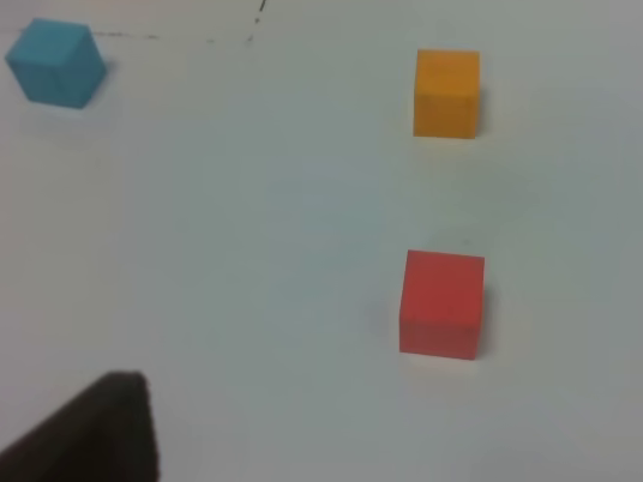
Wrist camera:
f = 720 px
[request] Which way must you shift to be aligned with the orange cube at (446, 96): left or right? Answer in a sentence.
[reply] Aligning the TCP with the orange cube at (446, 96) requires a shift to the right.
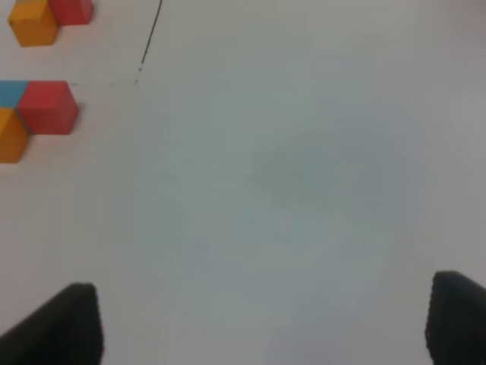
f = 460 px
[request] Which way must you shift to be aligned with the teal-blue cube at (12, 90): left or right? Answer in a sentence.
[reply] Aligning the TCP with the teal-blue cube at (12, 90) requires a shift to the left.
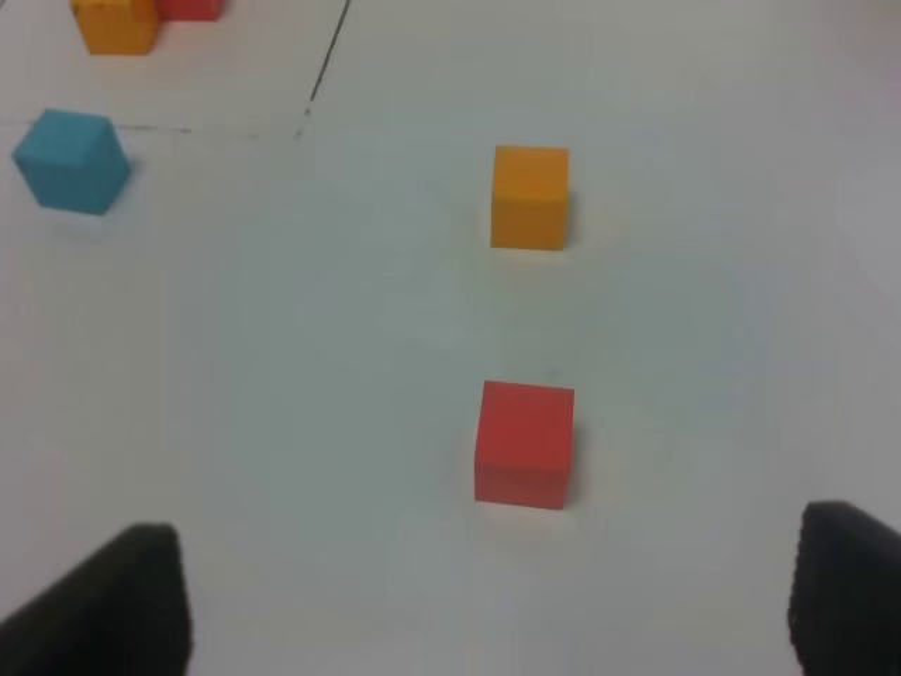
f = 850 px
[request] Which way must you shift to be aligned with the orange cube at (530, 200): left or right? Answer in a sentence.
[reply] Aligning the TCP with the orange cube at (530, 200) requires a shift to the right.
